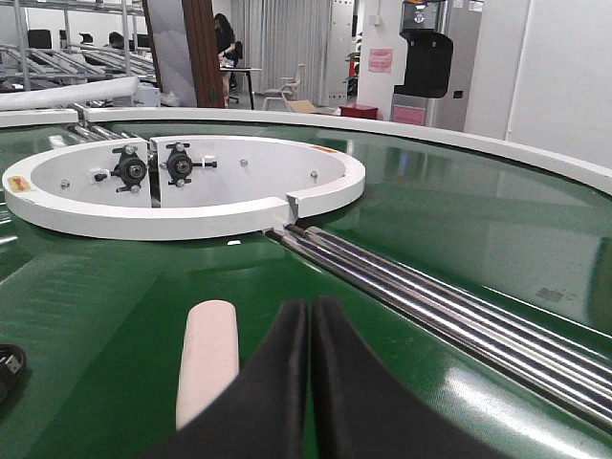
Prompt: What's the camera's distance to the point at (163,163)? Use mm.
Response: 1114 mm.

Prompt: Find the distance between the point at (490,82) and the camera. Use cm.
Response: 357.6 cm.

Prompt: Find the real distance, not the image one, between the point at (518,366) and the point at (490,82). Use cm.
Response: 355.3 cm.

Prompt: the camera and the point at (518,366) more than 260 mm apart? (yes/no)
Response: Yes.

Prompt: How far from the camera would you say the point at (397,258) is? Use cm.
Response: 63.0 cm.

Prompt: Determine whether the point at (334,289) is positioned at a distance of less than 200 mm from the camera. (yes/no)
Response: No.

